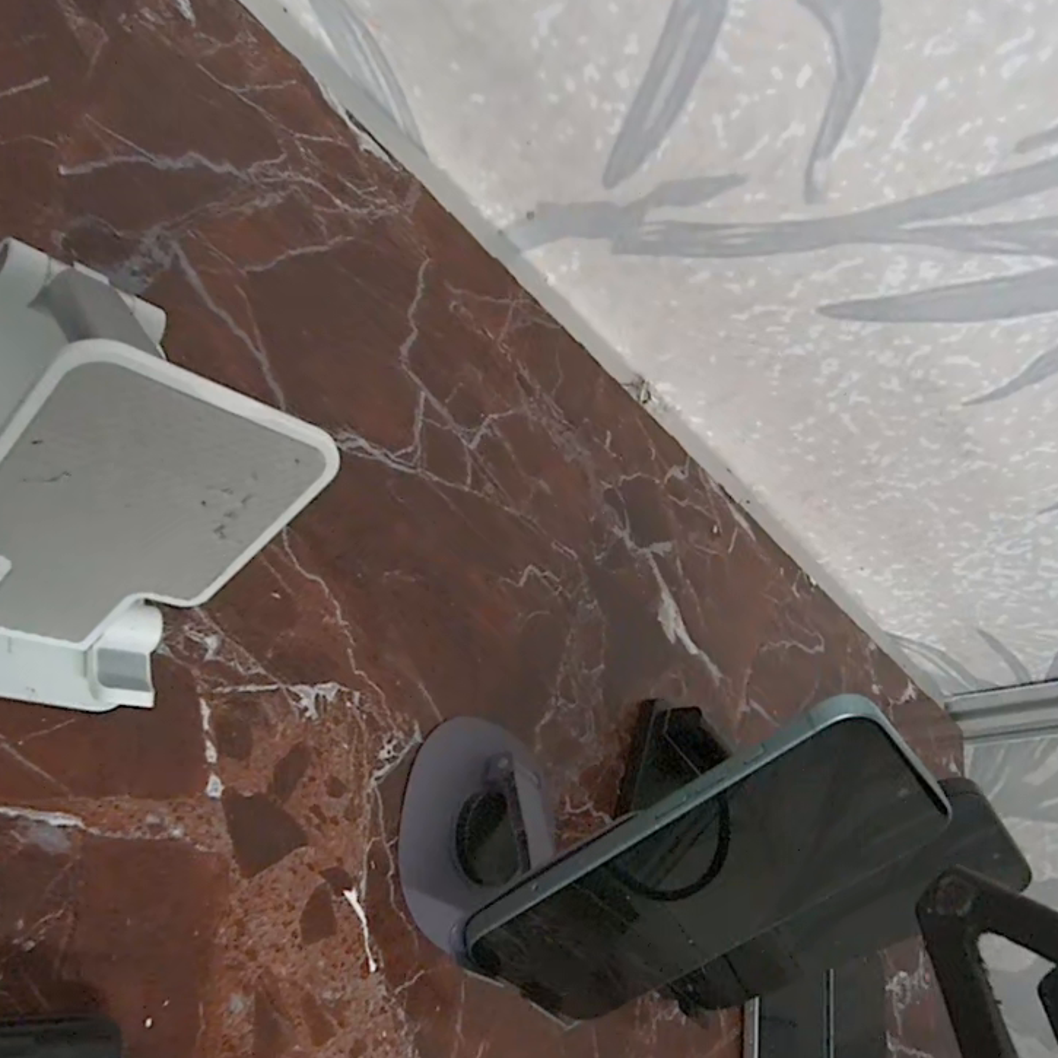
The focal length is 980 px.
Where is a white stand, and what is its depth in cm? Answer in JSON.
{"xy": [94, 477], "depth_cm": 21.0}
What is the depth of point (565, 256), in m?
0.504
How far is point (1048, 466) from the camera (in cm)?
60.1
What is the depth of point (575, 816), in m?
0.420
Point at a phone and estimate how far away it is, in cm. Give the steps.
Position in the image: (813, 812)
Opposite edges: (516, 985), (911, 753)
Span in pixels = √((911 − 516)² + (985 − 753)²) = 458 px
True span ≈ 14.4 cm
Depth = focal length × true span ÷ span in pixels = 980 × 14.4 ÷ 458 = 30.8 cm
